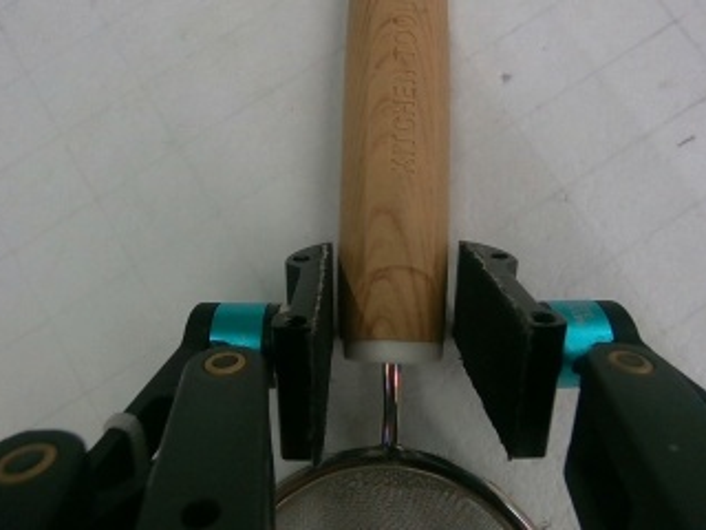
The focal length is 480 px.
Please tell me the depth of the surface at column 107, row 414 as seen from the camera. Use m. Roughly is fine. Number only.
0.11
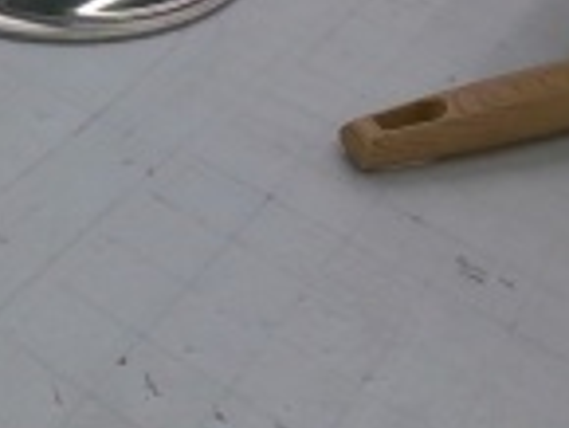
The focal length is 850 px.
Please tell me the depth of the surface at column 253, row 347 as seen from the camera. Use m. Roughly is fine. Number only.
0.20
